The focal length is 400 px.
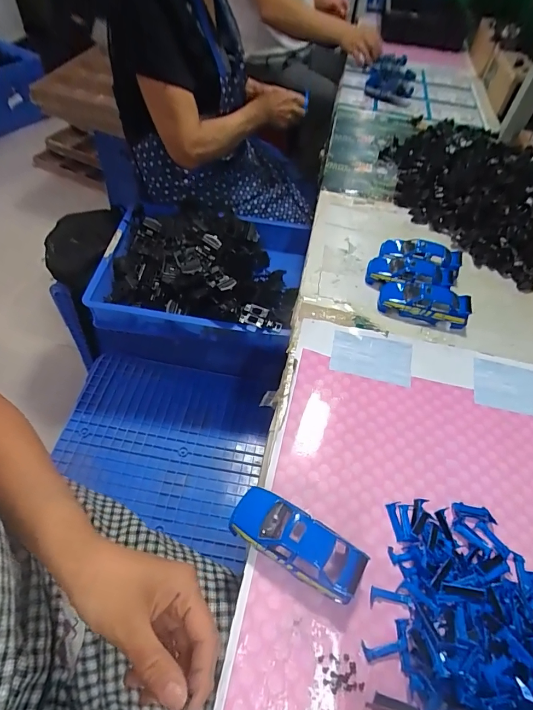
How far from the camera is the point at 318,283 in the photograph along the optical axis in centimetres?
62.6

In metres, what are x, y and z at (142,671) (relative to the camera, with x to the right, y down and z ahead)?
(-0.079, 0.203, 0.254)

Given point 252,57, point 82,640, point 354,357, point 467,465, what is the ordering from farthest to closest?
point 252,57 → point 354,357 → point 467,465 → point 82,640

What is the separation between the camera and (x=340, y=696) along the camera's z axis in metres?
0.322

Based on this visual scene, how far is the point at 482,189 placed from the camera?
714 millimetres

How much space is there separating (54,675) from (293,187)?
1.166m

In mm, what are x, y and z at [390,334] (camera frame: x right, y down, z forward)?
(175, -29, 561)

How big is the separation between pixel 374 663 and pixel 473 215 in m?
0.689

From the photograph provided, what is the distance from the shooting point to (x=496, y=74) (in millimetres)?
1210

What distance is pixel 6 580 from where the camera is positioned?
27.6 cm

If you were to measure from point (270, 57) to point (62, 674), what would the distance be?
2056mm

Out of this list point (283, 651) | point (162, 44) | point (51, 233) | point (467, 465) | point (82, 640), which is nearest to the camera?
point (283, 651)

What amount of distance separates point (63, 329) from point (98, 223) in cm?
31.3

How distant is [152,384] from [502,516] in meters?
0.811

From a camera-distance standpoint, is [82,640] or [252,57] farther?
[252,57]

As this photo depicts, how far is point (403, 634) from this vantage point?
0.346m

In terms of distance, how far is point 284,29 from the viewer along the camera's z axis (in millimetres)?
1495

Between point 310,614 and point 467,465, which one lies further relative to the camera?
point 467,465

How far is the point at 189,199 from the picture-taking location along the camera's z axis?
1.041 meters

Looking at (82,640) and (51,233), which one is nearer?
(82,640)

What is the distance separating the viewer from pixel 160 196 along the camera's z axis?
104.5cm

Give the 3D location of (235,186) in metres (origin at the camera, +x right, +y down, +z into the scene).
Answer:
(-0.083, -0.454, 1.064)

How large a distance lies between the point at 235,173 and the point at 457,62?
37.46 inches
